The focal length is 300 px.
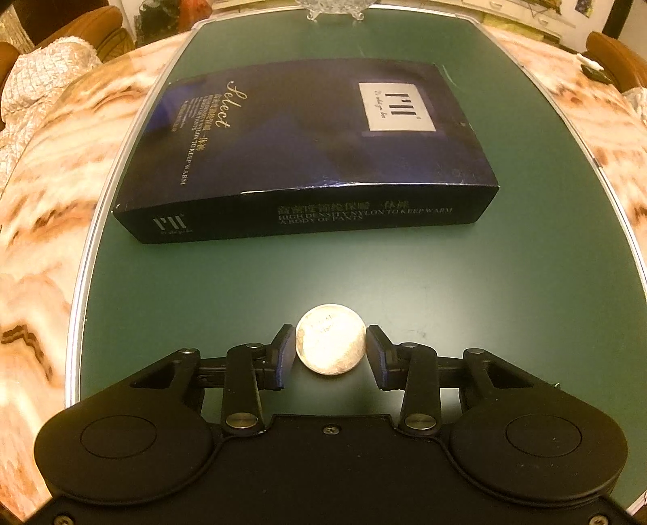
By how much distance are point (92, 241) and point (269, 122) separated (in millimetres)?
191

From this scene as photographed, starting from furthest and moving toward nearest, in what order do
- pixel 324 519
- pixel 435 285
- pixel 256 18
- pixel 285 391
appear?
pixel 256 18 → pixel 435 285 → pixel 285 391 → pixel 324 519

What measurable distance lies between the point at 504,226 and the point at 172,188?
24.8 centimetres

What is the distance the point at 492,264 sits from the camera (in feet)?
0.665

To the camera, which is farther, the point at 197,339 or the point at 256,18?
the point at 256,18

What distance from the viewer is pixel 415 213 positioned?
198mm

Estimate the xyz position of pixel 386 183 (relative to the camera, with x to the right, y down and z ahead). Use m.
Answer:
(0.033, -0.045, 0.173)

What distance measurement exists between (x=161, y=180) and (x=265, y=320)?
0.118 meters

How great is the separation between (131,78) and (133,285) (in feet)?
1.340

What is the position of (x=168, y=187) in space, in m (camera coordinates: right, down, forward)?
(-0.106, -0.048, 0.174)

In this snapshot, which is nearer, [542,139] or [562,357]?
[562,357]

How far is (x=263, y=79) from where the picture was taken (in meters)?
0.222

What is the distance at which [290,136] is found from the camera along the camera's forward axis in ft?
0.622

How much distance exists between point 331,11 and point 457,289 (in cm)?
45.2

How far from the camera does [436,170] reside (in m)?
0.178

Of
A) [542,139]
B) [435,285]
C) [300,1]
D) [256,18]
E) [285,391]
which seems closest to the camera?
[285,391]

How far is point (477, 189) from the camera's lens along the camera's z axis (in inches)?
6.98

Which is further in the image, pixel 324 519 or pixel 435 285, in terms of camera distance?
pixel 435 285

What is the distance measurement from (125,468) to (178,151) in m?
0.202

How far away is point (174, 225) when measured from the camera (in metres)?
0.189

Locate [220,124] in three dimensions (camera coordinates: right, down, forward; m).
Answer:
(-0.081, -0.100, 0.197)

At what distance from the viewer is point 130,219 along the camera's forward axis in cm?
17.9

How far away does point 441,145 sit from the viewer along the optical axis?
0.187 metres
